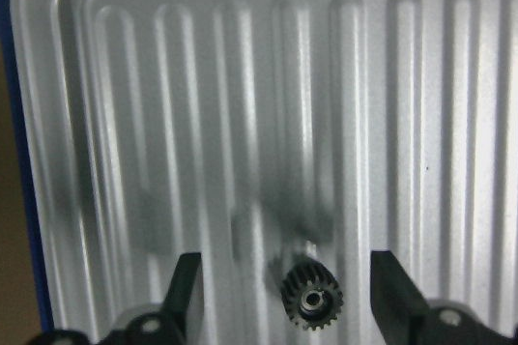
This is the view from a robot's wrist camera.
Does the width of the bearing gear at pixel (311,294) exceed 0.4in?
Yes
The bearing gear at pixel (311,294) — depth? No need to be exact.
Around 0.17m.
